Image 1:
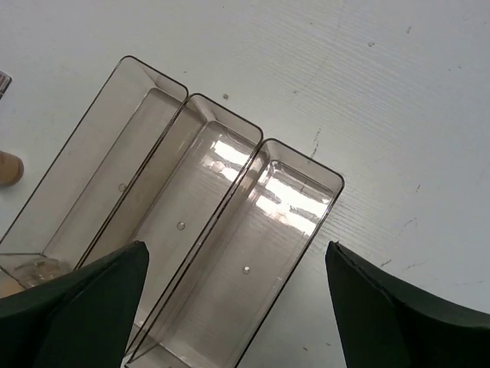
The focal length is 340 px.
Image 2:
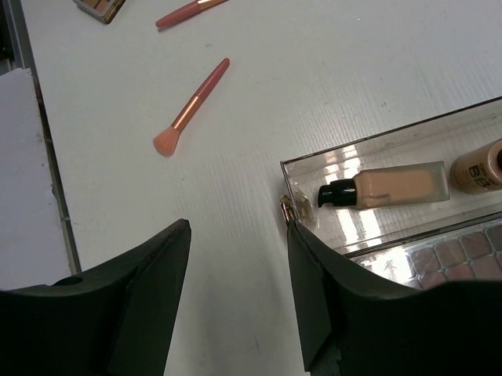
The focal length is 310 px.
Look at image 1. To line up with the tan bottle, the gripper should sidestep left.
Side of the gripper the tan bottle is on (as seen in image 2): right
